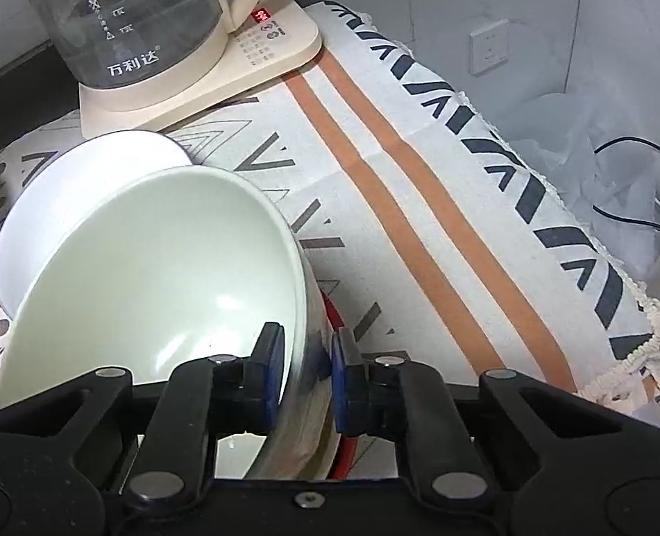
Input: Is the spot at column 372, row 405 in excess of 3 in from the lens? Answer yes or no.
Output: yes
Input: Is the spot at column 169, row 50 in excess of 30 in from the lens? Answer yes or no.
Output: no
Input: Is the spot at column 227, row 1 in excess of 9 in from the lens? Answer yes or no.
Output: yes
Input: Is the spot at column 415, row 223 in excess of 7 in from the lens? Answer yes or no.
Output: yes
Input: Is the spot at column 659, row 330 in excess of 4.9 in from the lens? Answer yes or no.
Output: yes
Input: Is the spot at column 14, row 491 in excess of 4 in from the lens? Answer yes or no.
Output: no
